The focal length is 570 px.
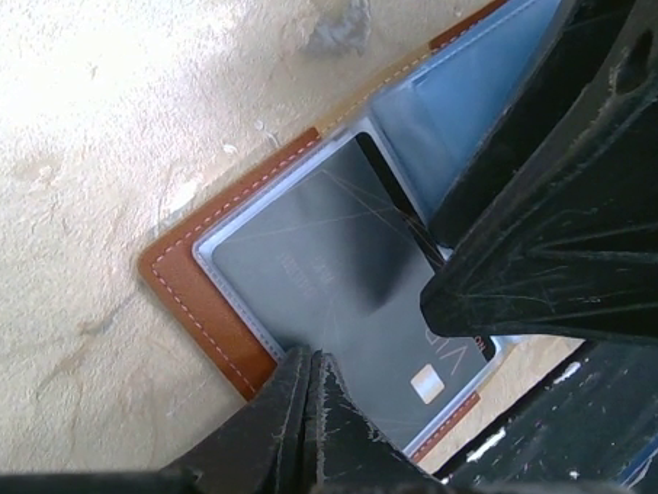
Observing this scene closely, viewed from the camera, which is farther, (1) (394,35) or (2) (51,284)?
(1) (394,35)

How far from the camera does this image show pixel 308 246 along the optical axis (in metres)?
0.150

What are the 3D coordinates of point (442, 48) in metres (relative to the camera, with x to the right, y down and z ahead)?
(0.033, -0.057, 0.164)

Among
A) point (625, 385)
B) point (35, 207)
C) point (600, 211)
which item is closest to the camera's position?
point (600, 211)

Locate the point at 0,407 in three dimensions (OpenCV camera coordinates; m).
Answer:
(-0.076, 0.037, 0.131)

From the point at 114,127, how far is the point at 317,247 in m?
0.057

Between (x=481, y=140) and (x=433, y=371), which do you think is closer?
(x=481, y=140)

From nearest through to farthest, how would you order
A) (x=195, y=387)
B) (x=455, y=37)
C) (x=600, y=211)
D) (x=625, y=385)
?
1. (x=600, y=211)
2. (x=195, y=387)
3. (x=455, y=37)
4. (x=625, y=385)

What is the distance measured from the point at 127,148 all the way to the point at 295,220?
0.044 metres

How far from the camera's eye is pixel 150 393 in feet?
0.475

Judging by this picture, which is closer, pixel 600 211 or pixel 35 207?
pixel 600 211

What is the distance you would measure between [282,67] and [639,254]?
9.7 cm

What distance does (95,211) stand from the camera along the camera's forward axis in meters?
0.135

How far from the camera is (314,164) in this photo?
0.150 metres

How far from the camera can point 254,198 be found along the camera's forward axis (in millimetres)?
146

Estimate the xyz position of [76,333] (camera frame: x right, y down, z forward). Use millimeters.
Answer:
(-61, 21, 136)

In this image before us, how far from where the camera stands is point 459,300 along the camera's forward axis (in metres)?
0.131

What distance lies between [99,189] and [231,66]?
0.045 metres

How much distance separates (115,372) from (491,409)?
0.127m

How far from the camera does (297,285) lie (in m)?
0.149

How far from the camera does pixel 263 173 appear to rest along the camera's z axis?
0.149 m

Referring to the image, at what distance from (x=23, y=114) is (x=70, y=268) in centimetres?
3.6

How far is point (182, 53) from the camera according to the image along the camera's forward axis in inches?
5.49
